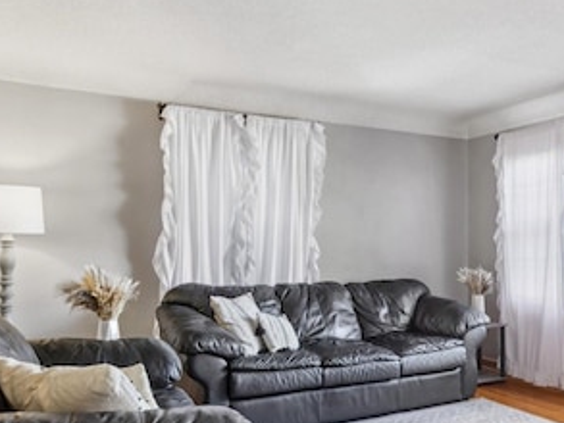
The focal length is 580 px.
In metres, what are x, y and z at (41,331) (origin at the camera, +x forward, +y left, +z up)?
(4.46, 1.65, -0.87)

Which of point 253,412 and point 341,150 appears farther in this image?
point 341,150

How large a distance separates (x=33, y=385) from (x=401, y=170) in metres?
4.18

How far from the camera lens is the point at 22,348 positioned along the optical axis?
268 centimetres

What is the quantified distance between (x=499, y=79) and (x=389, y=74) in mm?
852

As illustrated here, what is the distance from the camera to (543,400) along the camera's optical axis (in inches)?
161

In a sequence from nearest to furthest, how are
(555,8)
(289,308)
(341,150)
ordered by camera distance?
(555,8)
(289,308)
(341,150)

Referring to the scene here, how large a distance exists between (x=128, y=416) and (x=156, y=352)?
58.1 inches

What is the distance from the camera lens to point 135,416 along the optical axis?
1.70 meters

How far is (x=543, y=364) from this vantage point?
4422 mm

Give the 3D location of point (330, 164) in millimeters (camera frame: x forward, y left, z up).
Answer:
(5312, -460, 417)

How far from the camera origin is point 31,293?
14.6ft

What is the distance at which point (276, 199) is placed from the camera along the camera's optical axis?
4954 millimetres

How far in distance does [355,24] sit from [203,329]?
206 centimetres

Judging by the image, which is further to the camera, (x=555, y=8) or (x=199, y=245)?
(x=199, y=245)

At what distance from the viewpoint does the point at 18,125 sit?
14.9 ft

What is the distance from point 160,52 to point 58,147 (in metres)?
1.11

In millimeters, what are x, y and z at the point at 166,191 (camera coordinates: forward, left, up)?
(4651, 824, 136)

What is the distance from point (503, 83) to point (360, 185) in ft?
5.26

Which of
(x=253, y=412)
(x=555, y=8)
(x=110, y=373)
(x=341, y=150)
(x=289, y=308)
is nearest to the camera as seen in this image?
(x=110, y=373)

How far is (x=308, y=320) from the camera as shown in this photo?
14.7ft

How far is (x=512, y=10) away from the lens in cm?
306

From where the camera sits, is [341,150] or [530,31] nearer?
[530,31]
